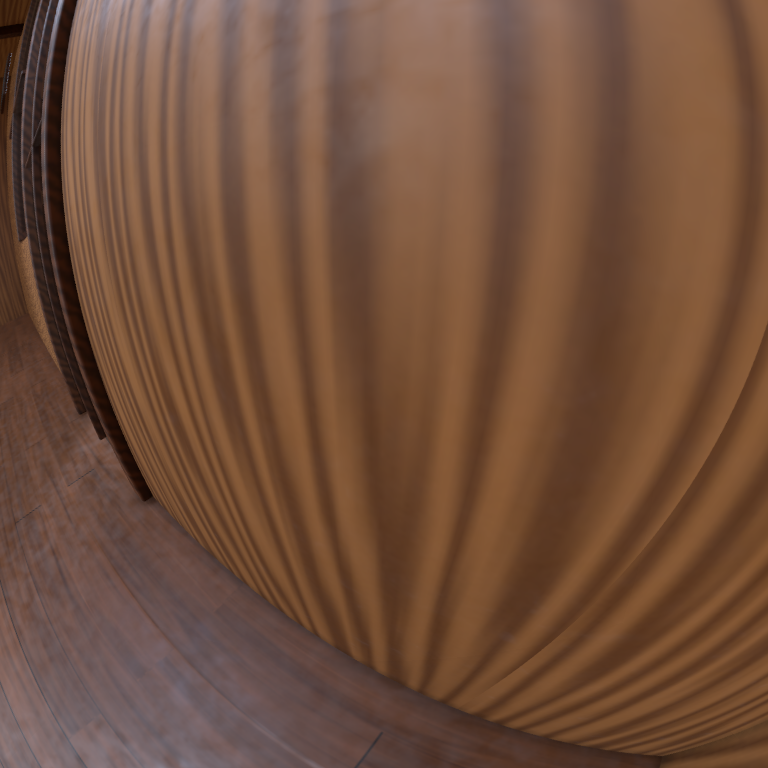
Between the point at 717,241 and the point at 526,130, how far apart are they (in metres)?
0.090

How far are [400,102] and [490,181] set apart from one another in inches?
2.31

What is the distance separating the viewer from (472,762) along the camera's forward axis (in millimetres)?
355

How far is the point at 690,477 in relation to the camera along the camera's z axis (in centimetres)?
12.7

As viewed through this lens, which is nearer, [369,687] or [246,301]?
[246,301]

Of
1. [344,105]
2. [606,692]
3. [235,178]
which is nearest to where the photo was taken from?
[344,105]

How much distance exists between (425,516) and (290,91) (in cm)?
29.0

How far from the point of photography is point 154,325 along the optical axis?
35.3cm

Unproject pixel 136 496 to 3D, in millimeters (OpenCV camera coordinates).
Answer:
(-769, 350, 870)

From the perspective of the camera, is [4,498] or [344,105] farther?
[4,498]

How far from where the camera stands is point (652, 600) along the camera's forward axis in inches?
6.43

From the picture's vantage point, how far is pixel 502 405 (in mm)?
172

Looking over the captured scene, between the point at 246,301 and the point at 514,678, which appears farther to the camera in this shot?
the point at 514,678

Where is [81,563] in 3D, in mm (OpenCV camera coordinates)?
(-829, 492, 623)

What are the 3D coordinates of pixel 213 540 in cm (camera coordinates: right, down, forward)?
(-36.6, 33.6, 64.5)

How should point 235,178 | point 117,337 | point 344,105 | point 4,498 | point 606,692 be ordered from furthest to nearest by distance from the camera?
1. point 4,498
2. point 117,337
3. point 606,692
4. point 235,178
5. point 344,105

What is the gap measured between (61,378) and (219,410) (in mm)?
2056

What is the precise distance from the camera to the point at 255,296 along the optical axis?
234 millimetres

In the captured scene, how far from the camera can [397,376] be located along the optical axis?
0.199 metres

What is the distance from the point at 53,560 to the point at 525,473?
119.3 centimetres

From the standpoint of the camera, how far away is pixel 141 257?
31.2cm

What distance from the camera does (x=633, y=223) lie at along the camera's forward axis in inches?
4.10

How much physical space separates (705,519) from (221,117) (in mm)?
396
